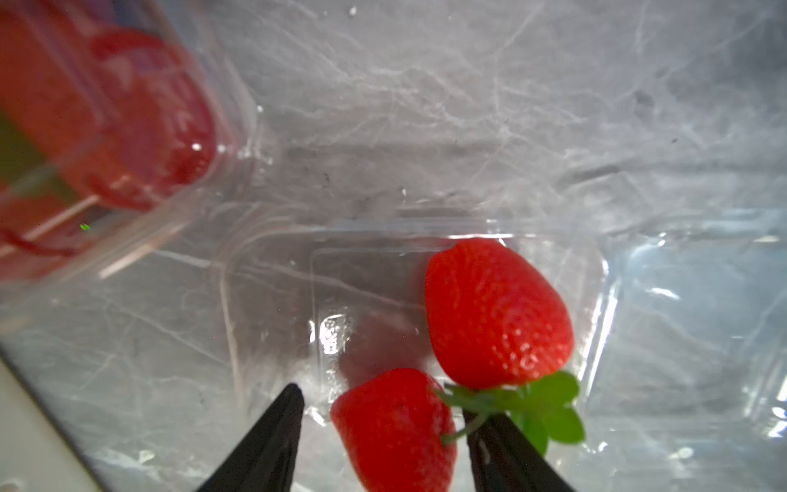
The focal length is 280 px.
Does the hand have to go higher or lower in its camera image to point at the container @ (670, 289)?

Looks like up.

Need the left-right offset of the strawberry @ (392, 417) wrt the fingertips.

Estimate: 2 millimeters to the right.

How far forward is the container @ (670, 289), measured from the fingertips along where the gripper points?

Looks like 27 millimeters.

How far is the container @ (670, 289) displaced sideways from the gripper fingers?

Should be 113 millimeters to the right.

